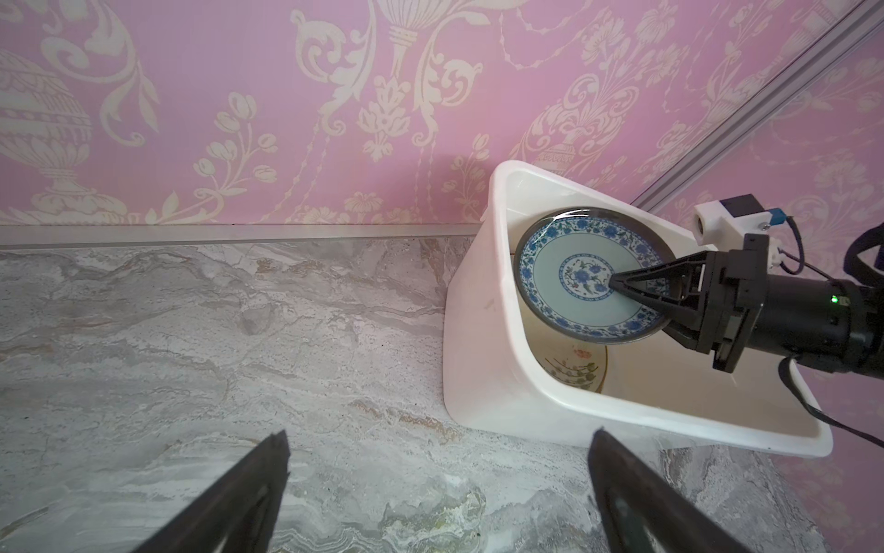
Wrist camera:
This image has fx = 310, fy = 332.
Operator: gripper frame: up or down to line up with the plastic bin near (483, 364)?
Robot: down
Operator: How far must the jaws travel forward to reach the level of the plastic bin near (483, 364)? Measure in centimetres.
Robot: 13.3 centimetres
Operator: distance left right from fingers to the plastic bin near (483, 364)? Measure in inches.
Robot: 1.5 inches to the right
